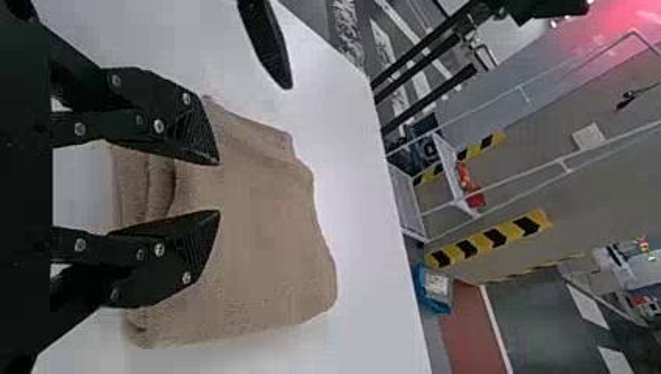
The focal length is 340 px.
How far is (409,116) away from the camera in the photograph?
2.266 metres

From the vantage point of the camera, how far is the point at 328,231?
0.448m

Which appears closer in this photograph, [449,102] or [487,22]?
[449,102]

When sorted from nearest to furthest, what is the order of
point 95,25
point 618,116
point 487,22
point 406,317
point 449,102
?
point 95,25 < point 406,317 < point 618,116 < point 449,102 < point 487,22

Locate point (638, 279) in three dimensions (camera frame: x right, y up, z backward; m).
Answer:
(9.732, -3.028, -10.794)

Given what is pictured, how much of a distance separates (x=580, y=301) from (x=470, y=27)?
24.205 ft

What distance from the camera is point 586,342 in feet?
15.491

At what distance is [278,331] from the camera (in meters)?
0.325

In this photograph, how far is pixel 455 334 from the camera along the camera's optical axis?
2183mm

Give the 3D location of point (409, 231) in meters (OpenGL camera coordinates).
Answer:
(0.474, -0.295, -2.184)

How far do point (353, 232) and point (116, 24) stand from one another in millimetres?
376

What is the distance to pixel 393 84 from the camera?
7.903 feet

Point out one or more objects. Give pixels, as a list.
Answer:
- towel (265, 226)

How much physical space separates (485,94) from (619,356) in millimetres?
6364

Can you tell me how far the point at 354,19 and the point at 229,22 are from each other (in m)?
3.670

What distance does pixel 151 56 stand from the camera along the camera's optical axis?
374mm

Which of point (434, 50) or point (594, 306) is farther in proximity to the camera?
point (594, 306)

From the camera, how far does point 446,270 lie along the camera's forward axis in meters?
2.371
